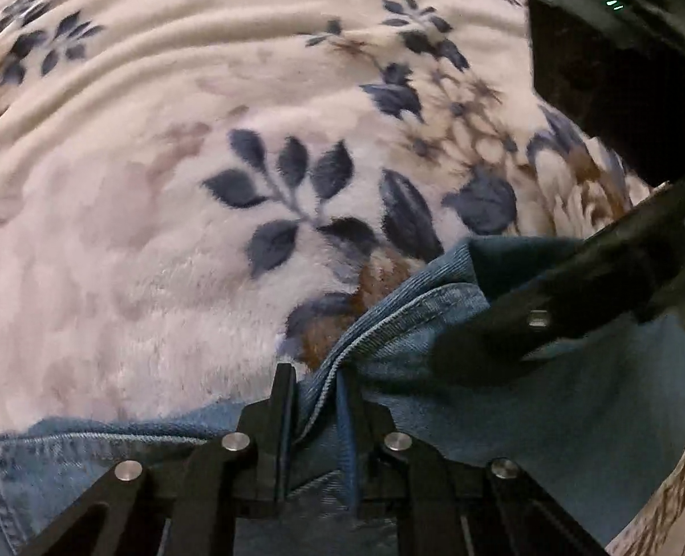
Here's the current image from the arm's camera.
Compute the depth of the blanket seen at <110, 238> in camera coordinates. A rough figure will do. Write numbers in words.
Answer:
One hundred thirty-two millimetres.
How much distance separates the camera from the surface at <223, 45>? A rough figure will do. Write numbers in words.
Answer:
One hundred sixty-four millimetres.
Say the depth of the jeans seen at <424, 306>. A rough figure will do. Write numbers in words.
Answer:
One hundred twenty-seven millimetres.
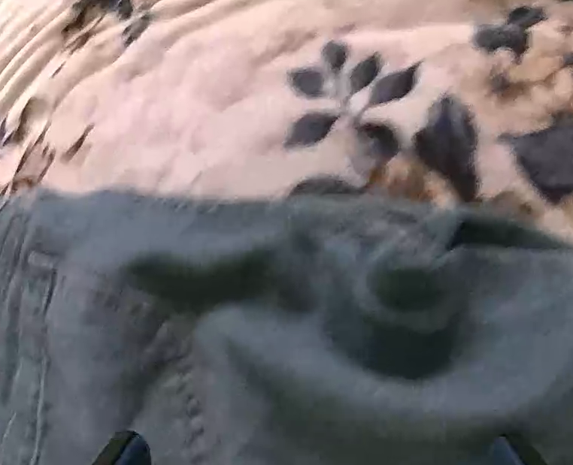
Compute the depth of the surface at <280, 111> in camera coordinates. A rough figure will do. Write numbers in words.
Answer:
Two hundred thirty-three millimetres.
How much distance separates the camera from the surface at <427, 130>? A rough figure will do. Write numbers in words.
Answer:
One hundred ninety-eight millimetres.
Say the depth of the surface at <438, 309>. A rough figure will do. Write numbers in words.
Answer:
One hundred fifty-five millimetres.
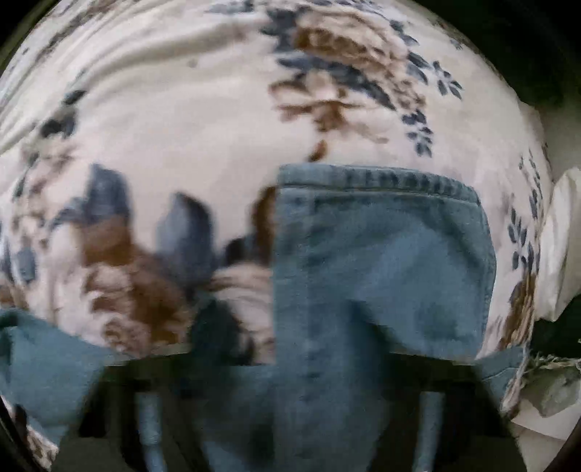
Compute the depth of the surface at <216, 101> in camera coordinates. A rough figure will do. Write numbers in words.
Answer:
Ninety-six millimetres.
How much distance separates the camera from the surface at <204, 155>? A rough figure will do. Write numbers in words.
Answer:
Ninety-five millimetres.
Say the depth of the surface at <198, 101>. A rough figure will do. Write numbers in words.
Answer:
Ninety-five millimetres.
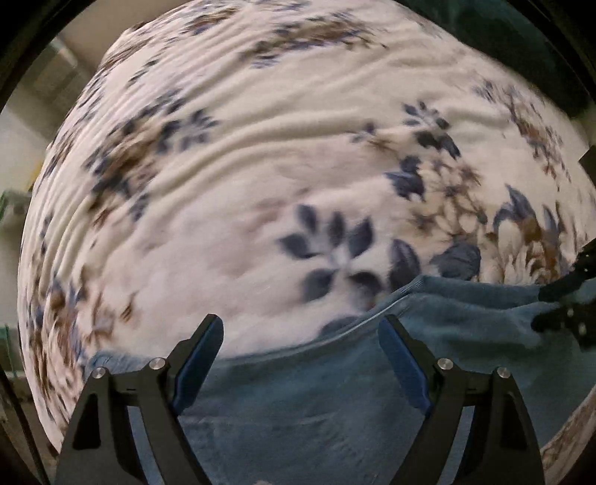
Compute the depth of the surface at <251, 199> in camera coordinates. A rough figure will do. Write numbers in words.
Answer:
One hundred eighty-two millimetres.
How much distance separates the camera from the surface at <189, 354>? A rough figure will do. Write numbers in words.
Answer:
Seventy-seven millimetres.
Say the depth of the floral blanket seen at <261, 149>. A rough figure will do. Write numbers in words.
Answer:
One hundred ninety-three millimetres.
